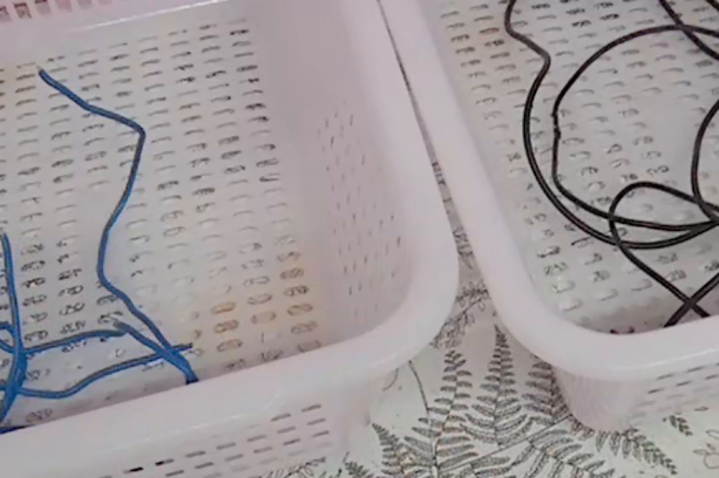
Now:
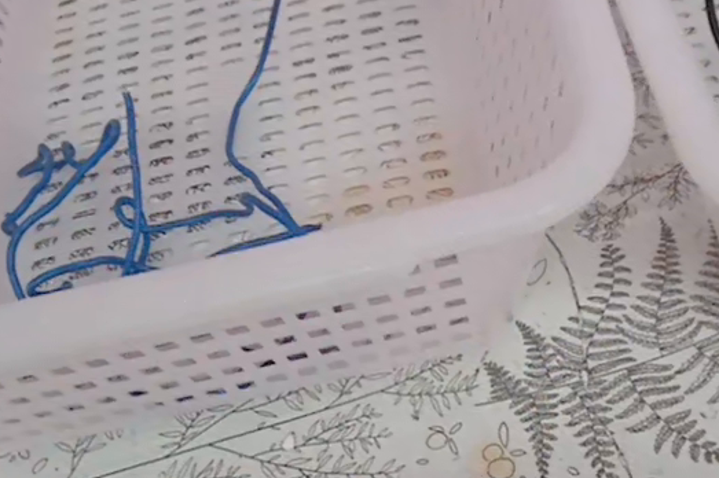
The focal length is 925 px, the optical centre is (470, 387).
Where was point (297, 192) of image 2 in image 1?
[167, 311]
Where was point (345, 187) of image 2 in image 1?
[213, 305]
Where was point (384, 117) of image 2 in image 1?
[246, 236]
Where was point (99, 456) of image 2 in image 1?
out of view
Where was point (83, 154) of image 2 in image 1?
out of view
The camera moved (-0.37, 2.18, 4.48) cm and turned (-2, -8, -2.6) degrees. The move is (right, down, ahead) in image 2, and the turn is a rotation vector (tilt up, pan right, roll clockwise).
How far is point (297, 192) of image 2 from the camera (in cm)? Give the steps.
In image 1: (167, 311)
Lens distortion: small, but non-square pixels can throw off triangulation
Estimated depth ≈ 36.9 cm
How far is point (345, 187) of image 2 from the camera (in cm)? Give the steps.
In image 1: (213, 305)
Lens distortion: small, but non-square pixels can throw off triangulation
Estimated depth ≈ 36.6 cm
